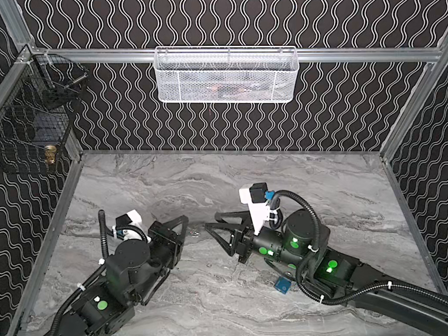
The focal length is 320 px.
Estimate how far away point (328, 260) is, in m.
0.578
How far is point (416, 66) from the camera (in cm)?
99.3
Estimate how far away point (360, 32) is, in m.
0.913
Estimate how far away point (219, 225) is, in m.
0.624
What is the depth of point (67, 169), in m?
1.210
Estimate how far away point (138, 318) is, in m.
0.866
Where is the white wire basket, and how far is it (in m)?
(224, 75), 0.615 m
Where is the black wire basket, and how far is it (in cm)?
(28, 131), 94.3 cm
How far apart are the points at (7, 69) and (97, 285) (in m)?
0.664
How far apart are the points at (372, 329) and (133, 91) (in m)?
0.988
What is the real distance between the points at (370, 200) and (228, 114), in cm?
56.4
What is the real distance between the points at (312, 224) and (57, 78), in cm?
91.6
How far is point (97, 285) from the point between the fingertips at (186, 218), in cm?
23.1
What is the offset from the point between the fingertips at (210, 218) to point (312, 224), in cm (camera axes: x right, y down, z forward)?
15.4, -1.0, -18.3
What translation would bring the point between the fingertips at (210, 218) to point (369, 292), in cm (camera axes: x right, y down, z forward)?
24.9, 9.9, -16.1
